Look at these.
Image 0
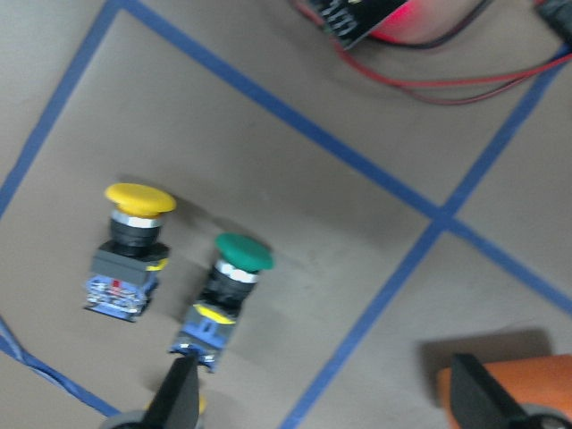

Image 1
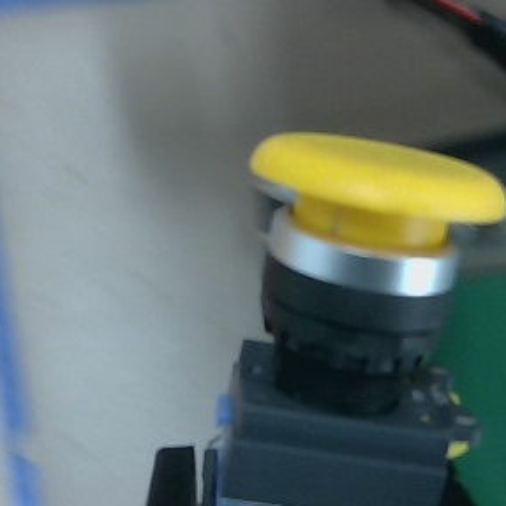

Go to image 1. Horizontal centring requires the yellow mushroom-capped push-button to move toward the left.
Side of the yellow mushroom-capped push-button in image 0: left.
